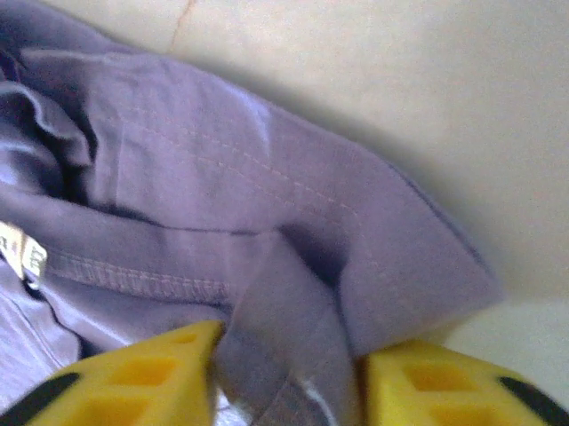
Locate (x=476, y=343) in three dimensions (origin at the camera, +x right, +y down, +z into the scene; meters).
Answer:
(0.046, 0.031, 0.082)

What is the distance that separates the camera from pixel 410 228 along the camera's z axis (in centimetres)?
7.1

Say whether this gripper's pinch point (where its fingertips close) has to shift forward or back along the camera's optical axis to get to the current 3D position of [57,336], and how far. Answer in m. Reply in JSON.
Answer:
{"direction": "forward", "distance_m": 0.033}

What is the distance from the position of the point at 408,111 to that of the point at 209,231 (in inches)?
2.17

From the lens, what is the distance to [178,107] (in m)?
0.085

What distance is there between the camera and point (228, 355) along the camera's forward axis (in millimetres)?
73

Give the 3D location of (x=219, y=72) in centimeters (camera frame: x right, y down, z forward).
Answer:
(-1.6, -3.5, 8.7)

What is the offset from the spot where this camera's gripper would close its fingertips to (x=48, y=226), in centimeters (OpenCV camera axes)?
(-6.5, -3.0, 0.0)

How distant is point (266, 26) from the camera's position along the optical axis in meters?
0.078

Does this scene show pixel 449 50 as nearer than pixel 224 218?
Yes

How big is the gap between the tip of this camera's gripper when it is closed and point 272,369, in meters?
0.023

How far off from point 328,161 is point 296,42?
2.7 centimetres

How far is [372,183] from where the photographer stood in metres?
0.073

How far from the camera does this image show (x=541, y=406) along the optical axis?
5.6 cm

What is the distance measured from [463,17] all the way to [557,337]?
67 mm

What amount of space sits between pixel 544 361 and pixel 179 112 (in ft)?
0.332

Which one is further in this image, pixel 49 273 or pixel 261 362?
pixel 49 273

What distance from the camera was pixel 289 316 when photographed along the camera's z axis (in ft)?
0.241

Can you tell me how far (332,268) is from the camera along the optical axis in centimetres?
8.2

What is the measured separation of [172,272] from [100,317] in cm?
2.3

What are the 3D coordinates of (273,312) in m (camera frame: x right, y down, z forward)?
(-0.002, 0.021, 0.074)

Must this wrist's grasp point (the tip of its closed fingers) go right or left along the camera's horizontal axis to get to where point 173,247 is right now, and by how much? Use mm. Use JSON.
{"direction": "left", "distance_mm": 30}

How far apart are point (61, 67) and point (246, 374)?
0.093m

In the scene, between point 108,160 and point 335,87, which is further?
point 108,160

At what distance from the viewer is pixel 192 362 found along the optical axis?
69mm
